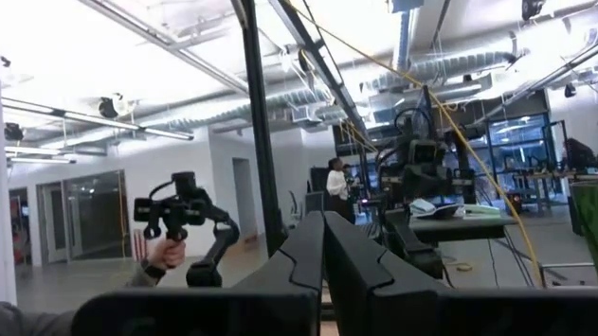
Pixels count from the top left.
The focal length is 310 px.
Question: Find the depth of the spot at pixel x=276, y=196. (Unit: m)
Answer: Approximately 0.82 metres

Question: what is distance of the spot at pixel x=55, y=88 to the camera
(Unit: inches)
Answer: Approximately 154 inches

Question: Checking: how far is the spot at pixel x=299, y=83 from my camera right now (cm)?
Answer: Approximately 451 centimetres

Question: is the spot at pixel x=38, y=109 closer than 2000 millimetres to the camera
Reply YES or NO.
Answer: NO

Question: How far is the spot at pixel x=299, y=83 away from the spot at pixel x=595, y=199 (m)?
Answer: Approximately 4.33 metres

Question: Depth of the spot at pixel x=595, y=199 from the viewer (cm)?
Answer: Approximately 39 centimetres

